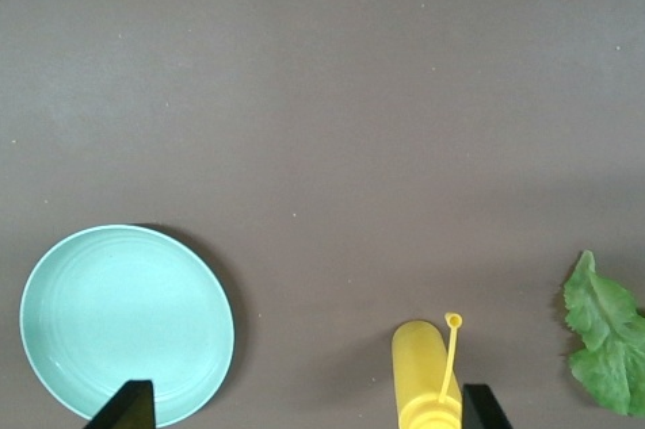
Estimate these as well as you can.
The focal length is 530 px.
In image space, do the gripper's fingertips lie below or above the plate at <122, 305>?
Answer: The gripper's fingertips appear below the plate at <122, 305> in the shot.
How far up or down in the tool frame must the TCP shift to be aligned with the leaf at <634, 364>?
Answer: For the arm to point straight at the leaf at <634, 364>, its up/down shift in gripper coordinates is 12.2cm down.
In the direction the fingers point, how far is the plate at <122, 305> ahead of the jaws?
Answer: It's 32.4cm.
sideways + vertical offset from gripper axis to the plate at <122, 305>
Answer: It's 19.8cm to the left and 7.2cm down in the gripper's frame.
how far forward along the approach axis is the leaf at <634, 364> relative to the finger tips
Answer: 29.7cm from the fingertips.
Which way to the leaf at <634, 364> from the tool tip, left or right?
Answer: The leaf at <634, 364>? right.
